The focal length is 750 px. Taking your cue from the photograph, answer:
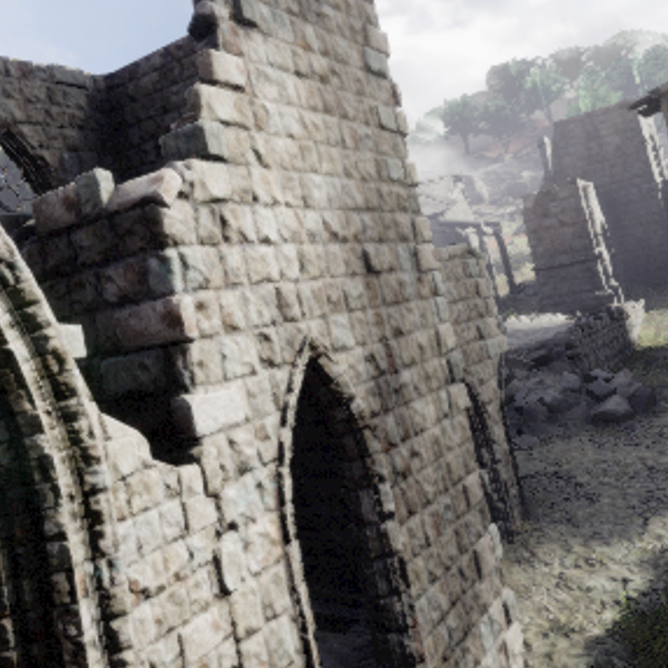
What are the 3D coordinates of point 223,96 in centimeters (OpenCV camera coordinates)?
(-113, -242, 728)

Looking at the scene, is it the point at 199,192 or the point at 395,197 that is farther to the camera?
the point at 395,197

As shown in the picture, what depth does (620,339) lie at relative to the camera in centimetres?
2900

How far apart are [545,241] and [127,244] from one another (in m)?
33.0

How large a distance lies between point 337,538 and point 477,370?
488cm

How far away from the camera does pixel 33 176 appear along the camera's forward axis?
12.1m

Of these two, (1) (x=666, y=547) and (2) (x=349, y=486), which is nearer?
(2) (x=349, y=486)

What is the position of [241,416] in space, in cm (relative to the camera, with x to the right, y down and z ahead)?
(-87, 72, 683)

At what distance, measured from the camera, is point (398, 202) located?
10799 mm

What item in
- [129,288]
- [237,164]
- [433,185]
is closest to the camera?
[129,288]

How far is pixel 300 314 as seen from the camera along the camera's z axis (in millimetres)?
8026

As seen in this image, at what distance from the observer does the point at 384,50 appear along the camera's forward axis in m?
11.2

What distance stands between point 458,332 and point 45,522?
11.2m

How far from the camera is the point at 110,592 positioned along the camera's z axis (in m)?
5.06

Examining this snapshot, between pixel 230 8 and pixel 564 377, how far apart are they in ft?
56.2

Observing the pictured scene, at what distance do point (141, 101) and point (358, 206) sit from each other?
5995 mm

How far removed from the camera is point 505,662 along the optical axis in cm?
1117

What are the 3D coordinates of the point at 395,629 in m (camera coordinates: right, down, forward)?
(0.57, 3.16, 8.92)

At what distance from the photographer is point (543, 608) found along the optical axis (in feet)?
44.6

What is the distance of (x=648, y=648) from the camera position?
12325 millimetres

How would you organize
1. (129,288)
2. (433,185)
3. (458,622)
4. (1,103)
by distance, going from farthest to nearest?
1. (433,185)
2. (1,103)
3. (458,622)
4. (129,288)

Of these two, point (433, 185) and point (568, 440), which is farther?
point (433, 185)

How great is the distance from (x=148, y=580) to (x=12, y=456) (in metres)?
1.49
